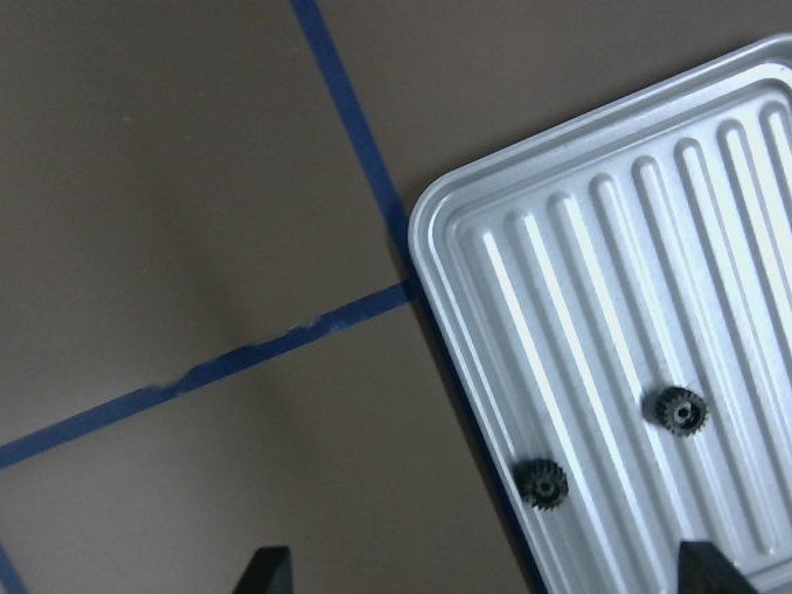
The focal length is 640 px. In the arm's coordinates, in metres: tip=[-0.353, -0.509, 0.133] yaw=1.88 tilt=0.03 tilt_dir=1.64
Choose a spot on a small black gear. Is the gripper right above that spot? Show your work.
Small black gear: pixel (542, 482)
Where the gripper would land: (452, 414)
Error right in the image ≈ 0.042 m
Error up in the image ≈ -0.032 m
Image right, in the arm's axes = (cos(yaw), sin(yaw)) = (cos(1.88), sin(1.88)) = (-0.304, 0.953)
Image up, in the arm's axes = (-sin(yaw), cos(yaw)) = (-0.953, -0.304)
Move = error right × image right + error up × image up = 0.042 × (-0.304, 0.953) + (-0.032) × (-0.953, -0.304) = (0.018, 0.050) m
Target = tip + move = (-0.353, -0.509) + (0.018, 0.050) = (-0.335, -0.459) m
Length of the move = √(0.018² + 0.050²) = 0.053 m
Lined up (within 0.02 m)? 0.053 ≥ 0.02, so no
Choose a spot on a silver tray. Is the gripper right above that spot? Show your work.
Silver tray: pixel (672, 238)
Where the gripper would land: (452, 414)
Error right in the image ≈ 0.101 m
Error up in the image ≈ 0.081 m
Image right, in the arm's axes = (cos(yaw), sin(yaw)) = (cos(1.88), sin(1.88)) = (-0.304, 0.953)
Image up, in the arm's axes = (-sin(yaw), cos(yaw)) = (-0.953, -0.304)
Move = error right × image right + error up × image up = 0.101 × (-0.304, 0.953) + 0.081 × (-0.953, -0.304) = (-0.108, 0.072) m
Target = tip + move = (-0.353, -0.509) + (-0.108, 0.072) = (-0.461, -0.437) m
Length of the move = √((-0.108)² + 0.072²) = 0.130 m
Lined up (within 0.02 m)? 0.130 ≥ 0.02, so no
